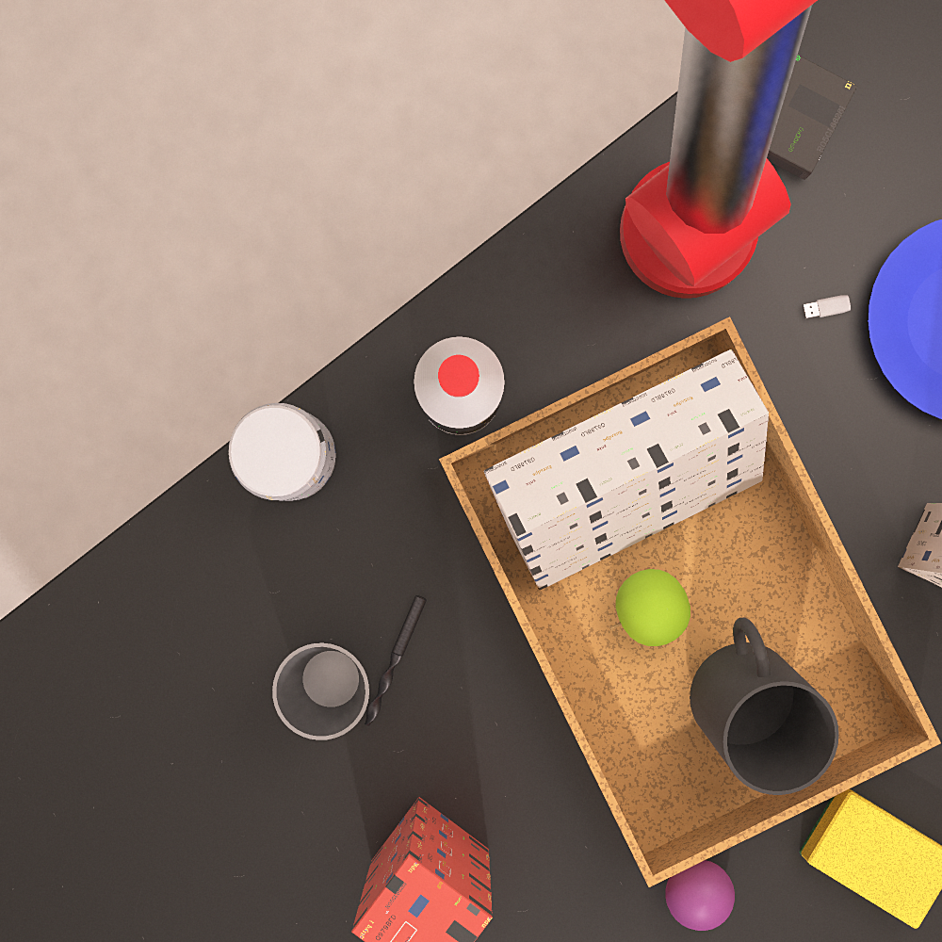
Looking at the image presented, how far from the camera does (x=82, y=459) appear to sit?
2.231 m

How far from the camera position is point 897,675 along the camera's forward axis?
1.213 metres

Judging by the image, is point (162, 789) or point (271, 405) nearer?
point (271, 405)

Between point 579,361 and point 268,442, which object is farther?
point 579,361

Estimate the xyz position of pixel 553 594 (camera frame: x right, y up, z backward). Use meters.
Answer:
(0.070, -0.105, -1.284)

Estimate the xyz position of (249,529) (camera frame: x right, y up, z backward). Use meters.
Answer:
(-0.188, -0.050, -1.288)

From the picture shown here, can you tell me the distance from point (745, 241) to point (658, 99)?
1144 mm

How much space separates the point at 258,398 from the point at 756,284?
109.4cm

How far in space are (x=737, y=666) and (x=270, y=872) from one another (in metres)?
0.430

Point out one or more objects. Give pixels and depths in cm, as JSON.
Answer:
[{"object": "USB stick", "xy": [827, 306], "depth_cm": 128.5}, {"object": "cup", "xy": [320, 691], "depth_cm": 128.1}]

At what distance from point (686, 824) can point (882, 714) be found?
0.190 metres

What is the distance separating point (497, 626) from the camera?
4.221ft

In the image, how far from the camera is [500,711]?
4.216ft

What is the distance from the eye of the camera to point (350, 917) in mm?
1281

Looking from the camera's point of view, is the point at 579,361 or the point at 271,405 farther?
the point at 579,361

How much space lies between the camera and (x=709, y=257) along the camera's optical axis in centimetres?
115.1

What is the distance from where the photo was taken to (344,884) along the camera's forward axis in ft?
4.205

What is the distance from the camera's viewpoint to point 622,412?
3.734 ft
